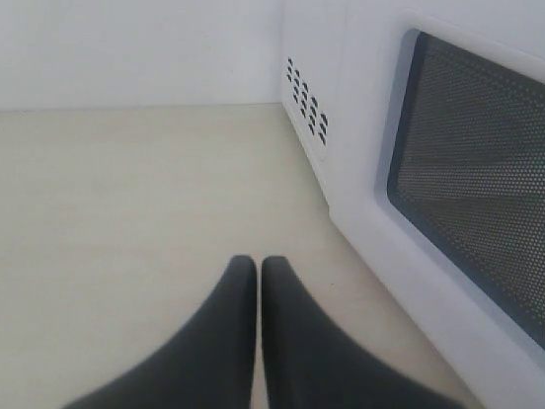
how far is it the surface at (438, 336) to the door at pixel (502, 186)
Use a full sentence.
The direct distance between the surface at (438, 336) and the door at pixel (502, 186) works out to 0.125 m.

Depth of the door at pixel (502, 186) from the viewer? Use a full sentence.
The door at pixel (502, 186) has a depth from the camera of 0.258 m.

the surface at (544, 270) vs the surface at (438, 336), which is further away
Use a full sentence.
Given the surface at (544, 270) and the surface at (438, 336), the farther one from the lens is the surface at (438, 336).

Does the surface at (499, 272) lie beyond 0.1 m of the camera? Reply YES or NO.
YES

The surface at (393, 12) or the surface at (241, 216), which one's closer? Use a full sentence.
Of the surface at (241, 216) and the surface at (393, 12), nearest the camera position is the surface at (393, 12).

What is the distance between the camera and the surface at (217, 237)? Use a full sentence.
The surface at (217, 237) is at a depth of 0.444 m.

